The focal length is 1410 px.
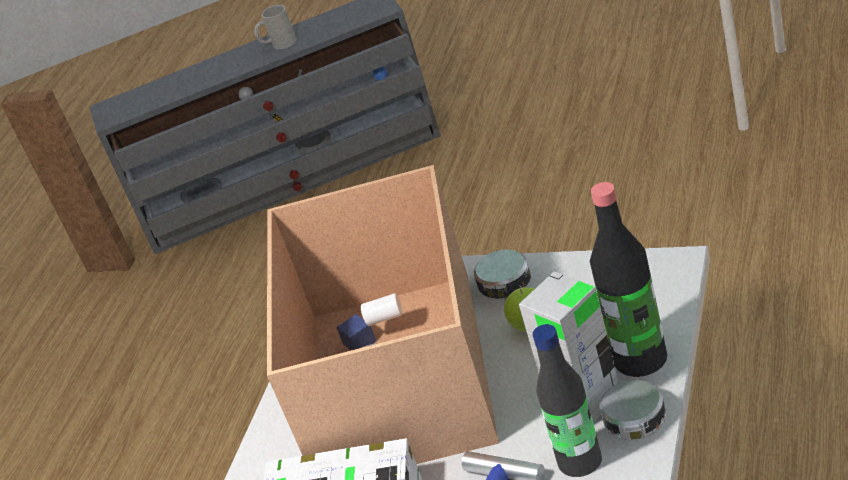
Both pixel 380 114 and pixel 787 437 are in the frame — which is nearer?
pixel 787 437

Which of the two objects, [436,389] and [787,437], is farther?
[787,437]

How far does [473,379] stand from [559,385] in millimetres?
144

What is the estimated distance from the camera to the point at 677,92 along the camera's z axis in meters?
3.97

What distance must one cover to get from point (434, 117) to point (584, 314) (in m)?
2.29

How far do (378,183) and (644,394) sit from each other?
519 mm

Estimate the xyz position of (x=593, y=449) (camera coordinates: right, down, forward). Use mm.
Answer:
(220, 272, 1827)

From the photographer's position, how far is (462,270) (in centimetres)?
213.3

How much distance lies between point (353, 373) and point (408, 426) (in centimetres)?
12.3

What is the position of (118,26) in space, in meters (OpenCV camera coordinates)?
(-1.121, -0.783, 5.163)

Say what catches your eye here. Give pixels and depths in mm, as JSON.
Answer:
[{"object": "cylinder", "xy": [381, 309], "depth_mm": 2108}, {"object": "can", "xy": [502, 273], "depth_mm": 2160}]

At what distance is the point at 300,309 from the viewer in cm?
214.4

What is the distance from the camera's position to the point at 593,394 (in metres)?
1.89

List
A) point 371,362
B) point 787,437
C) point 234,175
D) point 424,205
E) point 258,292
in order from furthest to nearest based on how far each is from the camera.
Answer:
point 234,175 > point 258,292 > point 787,437 > point 424,205 > point 371,362

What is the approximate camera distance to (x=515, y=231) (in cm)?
365.6

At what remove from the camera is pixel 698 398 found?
3.02 metres

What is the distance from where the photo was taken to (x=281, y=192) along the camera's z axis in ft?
13.19

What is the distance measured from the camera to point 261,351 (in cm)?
353.6
